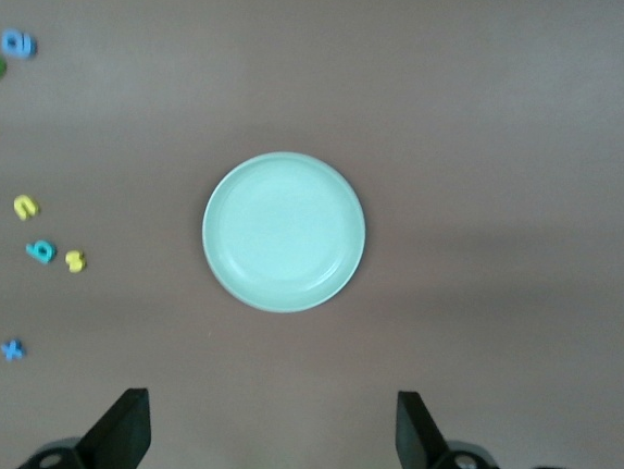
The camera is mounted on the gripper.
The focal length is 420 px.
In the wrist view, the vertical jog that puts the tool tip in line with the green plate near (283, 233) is 34 mm up.
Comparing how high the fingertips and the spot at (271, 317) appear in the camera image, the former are lower.
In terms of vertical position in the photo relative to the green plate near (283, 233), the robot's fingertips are further down.
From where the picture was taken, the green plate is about 535 mm away.
